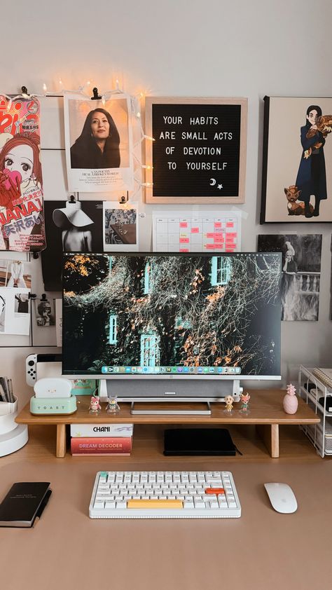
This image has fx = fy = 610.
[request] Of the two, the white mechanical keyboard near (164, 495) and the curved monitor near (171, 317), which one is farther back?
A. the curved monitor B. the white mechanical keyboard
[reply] A
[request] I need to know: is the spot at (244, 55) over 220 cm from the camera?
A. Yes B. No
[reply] B
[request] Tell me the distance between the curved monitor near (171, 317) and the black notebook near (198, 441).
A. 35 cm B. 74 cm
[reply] A
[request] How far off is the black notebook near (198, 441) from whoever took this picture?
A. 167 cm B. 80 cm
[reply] A
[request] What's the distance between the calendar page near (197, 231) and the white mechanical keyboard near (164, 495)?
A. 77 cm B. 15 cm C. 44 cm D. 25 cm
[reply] A
